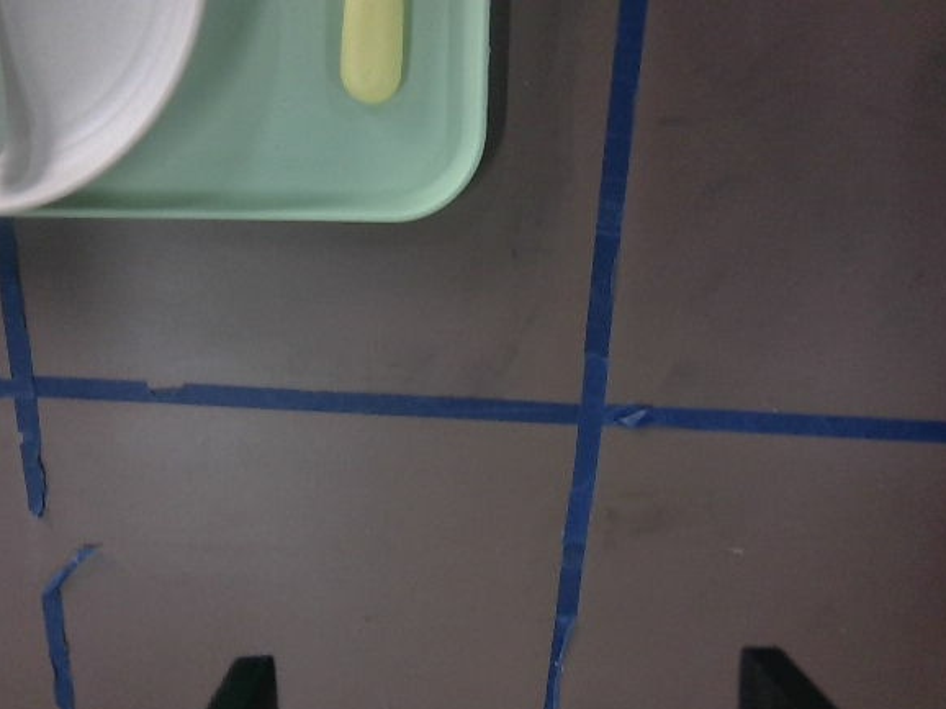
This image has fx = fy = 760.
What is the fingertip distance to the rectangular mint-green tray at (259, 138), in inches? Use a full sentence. The Euclidean distance from the gripper fingertips to the rectangular mint-green tray is 8.7 inches.
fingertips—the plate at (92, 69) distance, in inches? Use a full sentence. The gap from the gripper tips to the plate at (92, 69) is around 10.3 inches.
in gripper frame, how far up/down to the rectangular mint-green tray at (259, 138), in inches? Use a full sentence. The TCP, moving up or down in the tool frame to center on the rectangular mint-green tray at (259, 138), needs to go 5.6 inches up.
